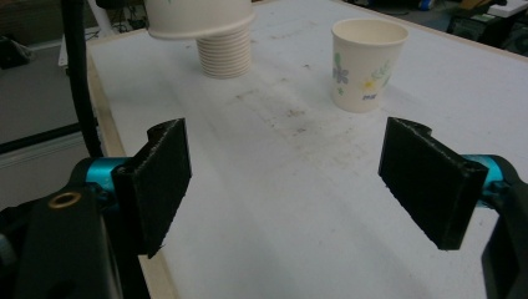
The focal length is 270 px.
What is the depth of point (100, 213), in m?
0.061
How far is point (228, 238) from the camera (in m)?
0.197
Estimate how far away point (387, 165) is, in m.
0.108
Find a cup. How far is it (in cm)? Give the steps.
Position in the image: (379, 33)
Opposite edges: (370, 19), (370, 110)
Span in the image = 110 − 19 = 91 px
Actual span ≈ 9.7 cm
Depth = focal length × actual span ÷ span in the image = 270 × 9.7 ÷ 91 = 28.8 cm
